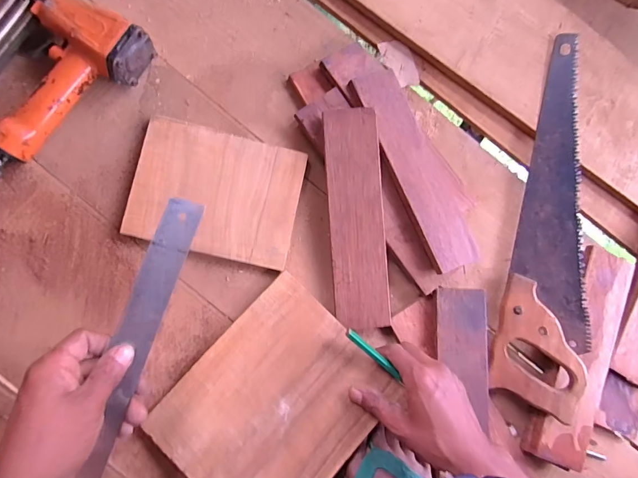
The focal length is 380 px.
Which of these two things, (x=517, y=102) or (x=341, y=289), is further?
(x=517, y=102)

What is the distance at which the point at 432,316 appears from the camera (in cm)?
47.9

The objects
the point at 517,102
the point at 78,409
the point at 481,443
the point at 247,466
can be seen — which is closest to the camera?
the point at 78,409

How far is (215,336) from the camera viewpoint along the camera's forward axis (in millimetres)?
454

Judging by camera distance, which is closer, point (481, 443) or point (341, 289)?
point (481, 443)

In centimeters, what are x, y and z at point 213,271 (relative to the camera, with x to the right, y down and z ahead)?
(-12.6, 3.9, 45.7)

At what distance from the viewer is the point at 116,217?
439 millimetres

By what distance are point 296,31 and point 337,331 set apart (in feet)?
1.24

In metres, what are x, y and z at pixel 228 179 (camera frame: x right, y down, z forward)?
(-0.108, -0.070, 0.450)

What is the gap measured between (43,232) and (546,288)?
1.972ft

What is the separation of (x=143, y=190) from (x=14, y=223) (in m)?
0.14

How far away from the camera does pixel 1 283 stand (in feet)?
1.36

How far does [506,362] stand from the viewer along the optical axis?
0.48m

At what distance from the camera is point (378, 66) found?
48.3 cm

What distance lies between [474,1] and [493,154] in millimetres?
206

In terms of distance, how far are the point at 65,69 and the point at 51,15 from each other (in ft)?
0.19

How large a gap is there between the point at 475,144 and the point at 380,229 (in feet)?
0.62

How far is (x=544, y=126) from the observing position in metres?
0.51

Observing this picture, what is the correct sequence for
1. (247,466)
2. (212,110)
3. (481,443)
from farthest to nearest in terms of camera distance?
(212,110) > (247,466) > (481,443)

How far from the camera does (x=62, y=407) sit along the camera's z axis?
0.29m

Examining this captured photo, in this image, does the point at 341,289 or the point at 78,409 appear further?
the point at 341,289

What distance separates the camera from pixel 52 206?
42.7 centimetres

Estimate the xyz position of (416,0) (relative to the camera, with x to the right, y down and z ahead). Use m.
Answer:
(0.129, -0.317, 0.498)
